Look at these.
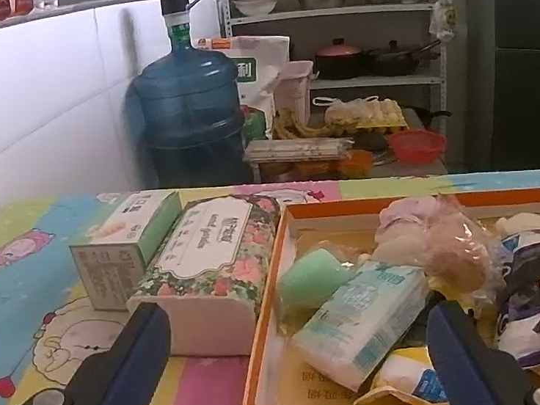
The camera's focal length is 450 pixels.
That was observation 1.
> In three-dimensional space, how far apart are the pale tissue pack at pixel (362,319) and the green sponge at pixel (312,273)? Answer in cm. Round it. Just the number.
7
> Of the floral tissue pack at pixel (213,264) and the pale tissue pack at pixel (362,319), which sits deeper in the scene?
floral tissue pack
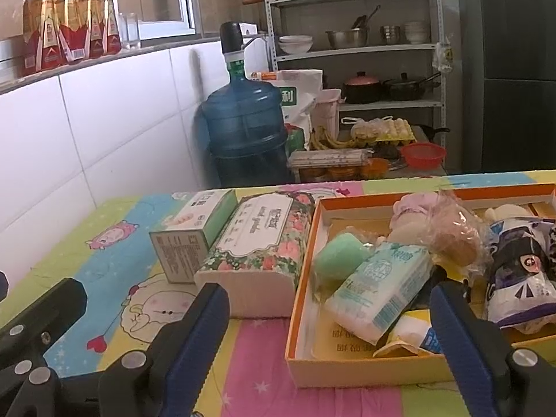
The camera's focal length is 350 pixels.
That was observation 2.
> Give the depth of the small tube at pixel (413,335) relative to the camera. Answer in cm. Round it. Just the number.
22
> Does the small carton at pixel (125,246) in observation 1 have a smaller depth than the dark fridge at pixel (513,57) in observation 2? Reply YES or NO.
YES.
